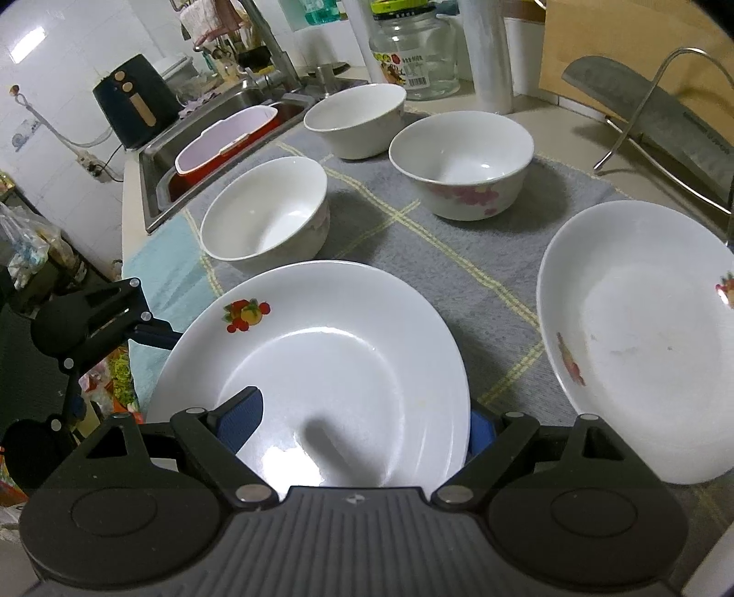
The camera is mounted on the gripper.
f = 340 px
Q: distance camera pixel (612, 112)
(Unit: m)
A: Approx. 0.186 meters.
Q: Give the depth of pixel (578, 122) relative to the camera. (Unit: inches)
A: Approx. 10.9 inches.
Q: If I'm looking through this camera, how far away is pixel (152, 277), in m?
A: Approx. 0.341 meters.
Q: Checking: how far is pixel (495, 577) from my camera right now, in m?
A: Approx. 0.035 meters.
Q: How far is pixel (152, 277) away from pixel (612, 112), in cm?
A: Approx. 49.0 centimeters.
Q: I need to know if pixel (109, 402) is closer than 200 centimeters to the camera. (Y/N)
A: Y.
